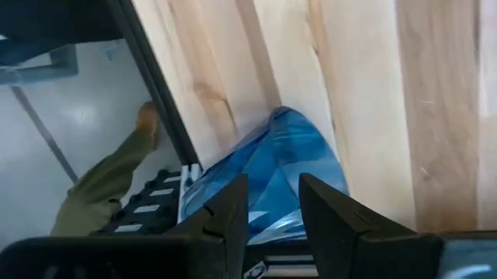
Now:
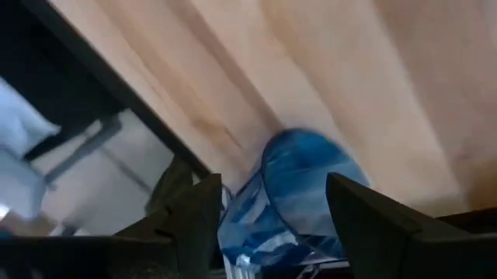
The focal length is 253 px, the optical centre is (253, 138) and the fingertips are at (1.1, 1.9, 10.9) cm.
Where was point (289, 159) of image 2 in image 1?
[276, 144]
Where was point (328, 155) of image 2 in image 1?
[316, 148]
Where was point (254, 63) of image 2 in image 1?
[279, 42]
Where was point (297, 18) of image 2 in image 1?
[333, 12]
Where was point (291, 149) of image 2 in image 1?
[281, 134]
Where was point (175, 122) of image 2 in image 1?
[174, 79]
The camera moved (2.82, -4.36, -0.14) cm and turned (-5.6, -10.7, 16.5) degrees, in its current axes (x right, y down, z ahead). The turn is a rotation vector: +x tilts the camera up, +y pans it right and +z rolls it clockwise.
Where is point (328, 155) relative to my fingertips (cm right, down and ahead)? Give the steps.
Same point in image 1: (316, 148)
Lens distortion: small
Corrected for the turn = (316, 148) rotated by (5.6, 10.7, -16.5) degrees = (366, 97)
Disparity in y = 97 − 155 = -58 px
Pixels from centre = 97 − 138 = -41 px
Depth = (focal length × move down − pixels from centre × move ahead) ÷ disparity = (253 × (-4.36) − (-41) × (-0.14)) ÷ (-58) = (-1103.08 − 5.74) ÷ (-58) = -1108.82 ÷ (-58) = 19.1 cm
Right of the camera = (x − centre x) × depth ÷ focal length = (328 − 253) × 19.1 ÷ 253 = 5.7 cm
Down from the camera = (y − centre y) × depth ÷ focal length = (155 − 138) × 19.1 ÷ 253 = 1.3 cm
Offset = (right, down, depth) − fingertips = (5.7, 1.3, 19.1) − (1.1, 1.9, 10.9) = (4.6, -0.6, 8.2) cm
Between the fingers? no
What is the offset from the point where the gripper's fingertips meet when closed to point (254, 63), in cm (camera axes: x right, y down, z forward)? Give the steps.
Same point in image 1: (279, 42)
Lens distortion: small
Corrected for the turn = (279, 42) rotated by (5.6, 10.7, -16.5) degrees = (295, -1)
Disparity in y = -1 − 63 = -64 px
Pixels from centre = -1 − 138 = -139 px
Depth = (focal length × move down − pixels from centre × move ahead) ÷ disparity = (253 × (-4.36) − (-139) × (-0.14)) ÷ (-64) = (-1103.08 − 19.46) ÷ (-64) = -1122.54 ÷ (-64) = 17.5 cm
Right of the camera = (x − centre x) × depth ÷ focal length = (254 − 253) × 17.5 ÷ 253 = 0.1 cm
Down from the camera = (y − centre y) × depth ÷ focal length = (63 − 138) × 17.5 ÷ 253 = -5.2 cm
Offset = (right, down, depth) − fingertips = (0.1, -5.2, 17.5) − (1.1, 1.9, 10.9) = (-1.0, -7.1, 6.6) cm
Between the fingers? no
